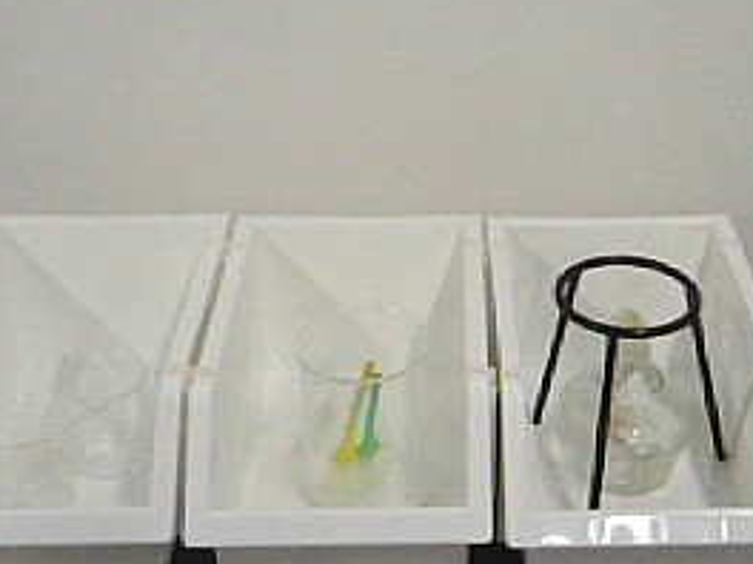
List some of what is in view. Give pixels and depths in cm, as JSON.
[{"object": "glass flask under tripod", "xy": [628, 437], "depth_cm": 82.0}, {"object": "glass beakers in left bin", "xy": [38, 437], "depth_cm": 85.3}, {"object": "yellow green plastic spoons", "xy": [363, 440], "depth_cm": 81.8}, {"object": "glass beaker in middle bin", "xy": [357, 425], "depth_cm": 83.3}, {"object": "black metal tripod stand", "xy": [569, 283], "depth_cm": 88.8}]
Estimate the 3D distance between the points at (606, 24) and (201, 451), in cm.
37.5
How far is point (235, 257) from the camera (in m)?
0.854
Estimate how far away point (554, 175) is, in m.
0.944
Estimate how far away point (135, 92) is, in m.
0.916
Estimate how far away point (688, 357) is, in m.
0.910
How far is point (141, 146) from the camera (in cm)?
93.0
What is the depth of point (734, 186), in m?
0.948
